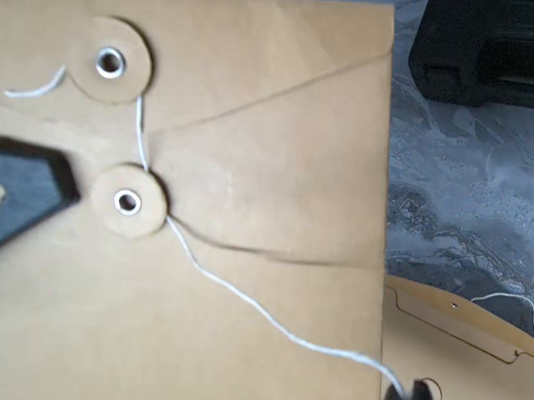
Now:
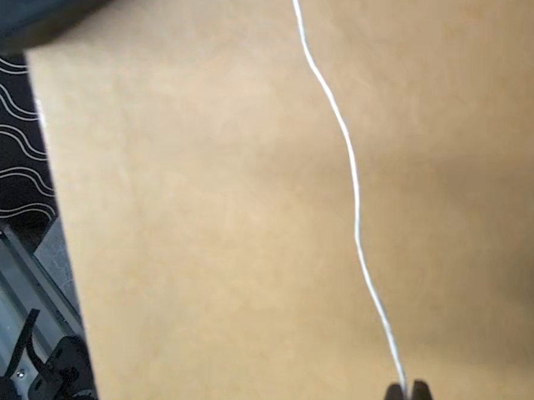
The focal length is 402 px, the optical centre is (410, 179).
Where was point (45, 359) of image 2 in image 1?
out of view
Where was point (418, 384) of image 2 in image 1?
on the gripper
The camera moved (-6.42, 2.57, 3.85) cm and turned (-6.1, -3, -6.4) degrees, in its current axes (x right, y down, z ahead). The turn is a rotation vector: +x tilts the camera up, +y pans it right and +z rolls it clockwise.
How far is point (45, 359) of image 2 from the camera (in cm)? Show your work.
Same point in image 1: out of view, so can't triangulate
Estimated depth: about 43.9 cm
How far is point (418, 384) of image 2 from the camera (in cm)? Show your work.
Same point in image 1: it moves with the camera, so can't triangulate
Estimated depth: about 9.2 cm
